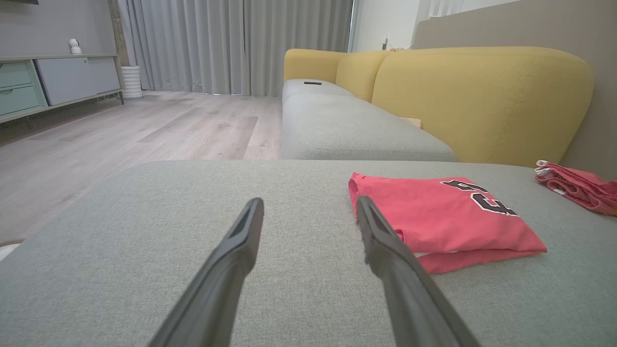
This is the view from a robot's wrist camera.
Estimate depth: the point at x=278, y=27. Use m.
3.33 m

The point at x=547, y=334 closer than 0.1 m to the lens?
No

Distance of the point at x=522, y=283 relative to the point at x=278, y=27, in m?
3.94 m

Depth estimate for the point at x=232, y=68, please. Use m.
3.49 m

Distance of the point at x=287, y=70 from the lens, in m?
2.82 m

Let me know the depth of the point at x=63, y=324. Use m.
0.18 m

How far off is the point at x=522, y=283 from whoever took this picture, in m?
0.24 m

Can you tell how far the point at x=219, y=145 is from the camera, in m?
1.59 m

